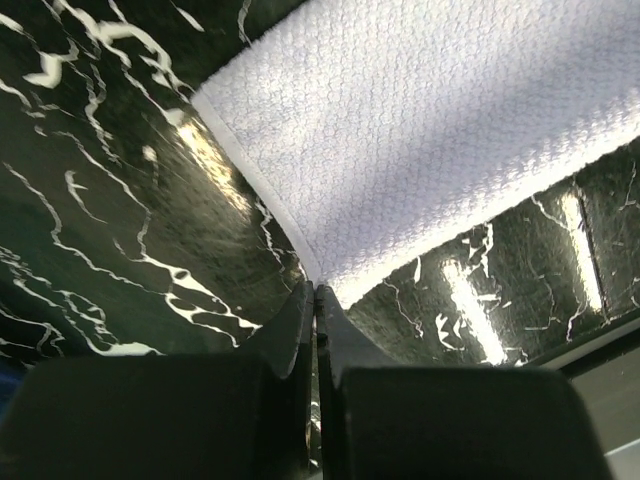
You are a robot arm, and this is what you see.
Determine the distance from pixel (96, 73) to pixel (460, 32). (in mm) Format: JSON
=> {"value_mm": 153}
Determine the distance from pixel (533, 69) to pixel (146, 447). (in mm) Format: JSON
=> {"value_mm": 199}
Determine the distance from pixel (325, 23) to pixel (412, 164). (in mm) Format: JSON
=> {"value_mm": 71}
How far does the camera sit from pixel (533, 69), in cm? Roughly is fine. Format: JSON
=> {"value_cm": 17}
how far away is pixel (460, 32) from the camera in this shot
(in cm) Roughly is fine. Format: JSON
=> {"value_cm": 16}
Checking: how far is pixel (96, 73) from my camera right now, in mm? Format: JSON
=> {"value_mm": 158}
